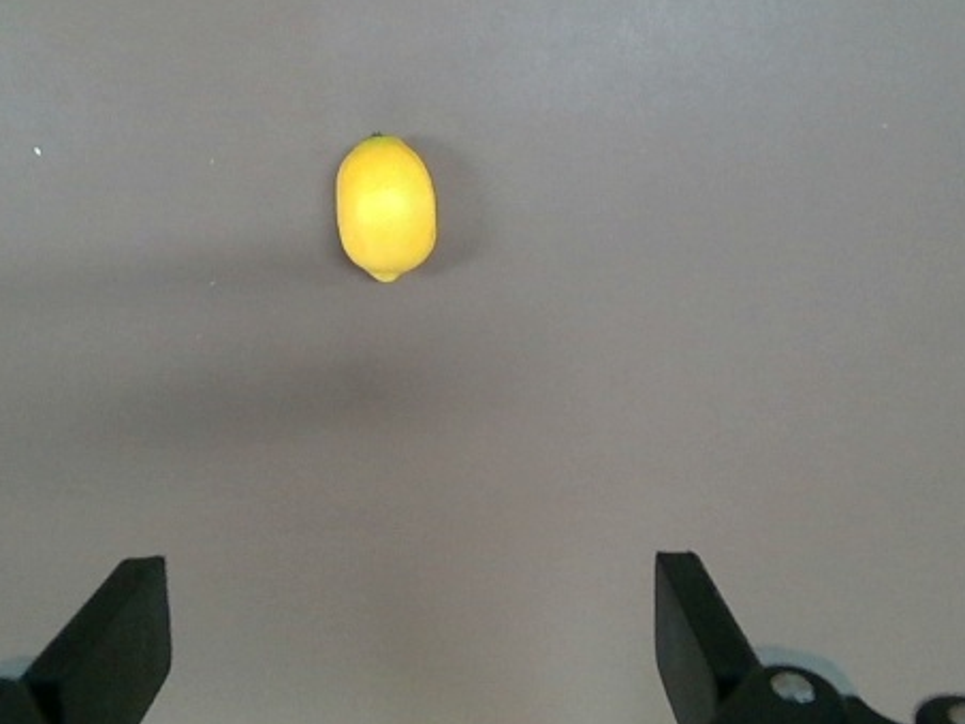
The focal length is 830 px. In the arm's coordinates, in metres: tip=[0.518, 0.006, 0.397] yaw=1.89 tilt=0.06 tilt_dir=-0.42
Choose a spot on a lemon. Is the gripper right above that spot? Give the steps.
Lemon: at (387, 201)
Where the gripper would land: (470, 258)
Gap right in the picture ~ -0.047 m
Gap up in the picture ~ 0.045 m
Picture right, in the arm's axes = (cos(yaw), sin(yaw)) = (cos(1.89), sin(1.89)) = (-0.314, 0.949)
Picture up, in the arm's axes = (-sin(yaw), cos(yaw)) = (-0.949, -0.314)
Move = gap right * picture right + gap up * picture up = -0.047 * (-0.314, 0.949) + 0.045 * (-0.949, -0.314) = (-0.028, -0.059) m
Target = tip + move = (0.518, 0.006) + (-0.028, -0.059) = (0.490, -0.053) m
Distance to move = sqrt((-0.028)**2 + (-0.059)**2) = 0.065 m
Lined up (within 0.02 m)? 0.065 >= 0.02, so no
